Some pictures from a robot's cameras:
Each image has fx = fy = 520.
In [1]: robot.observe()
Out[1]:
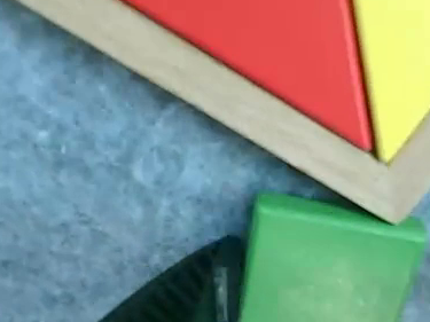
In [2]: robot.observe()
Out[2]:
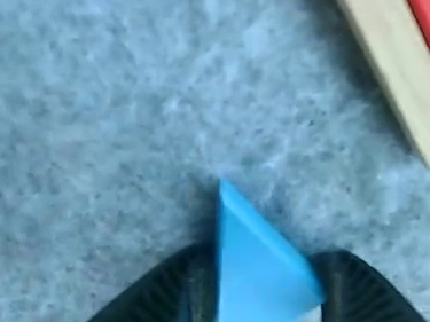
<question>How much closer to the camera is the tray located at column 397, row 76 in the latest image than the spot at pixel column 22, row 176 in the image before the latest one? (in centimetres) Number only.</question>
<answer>2.5</answer>
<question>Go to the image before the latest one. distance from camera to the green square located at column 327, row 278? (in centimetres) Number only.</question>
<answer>10.5</answer>
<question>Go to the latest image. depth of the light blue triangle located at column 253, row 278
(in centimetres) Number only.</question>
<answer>10.7</answer>
